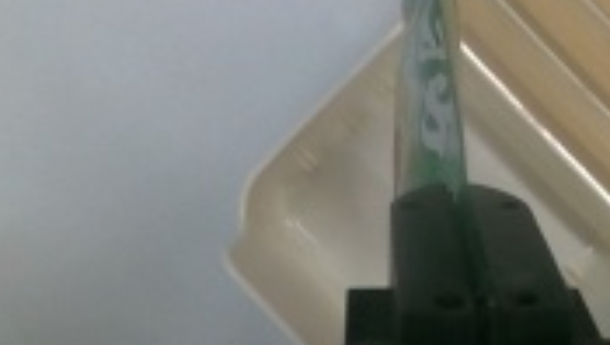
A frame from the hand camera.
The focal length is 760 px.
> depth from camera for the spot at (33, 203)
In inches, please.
15.1in
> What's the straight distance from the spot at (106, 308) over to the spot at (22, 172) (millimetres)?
78mm
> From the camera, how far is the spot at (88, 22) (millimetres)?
381mm
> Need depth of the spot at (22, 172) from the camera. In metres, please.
0.386m
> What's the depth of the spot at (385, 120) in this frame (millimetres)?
354mm
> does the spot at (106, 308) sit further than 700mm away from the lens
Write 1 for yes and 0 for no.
0
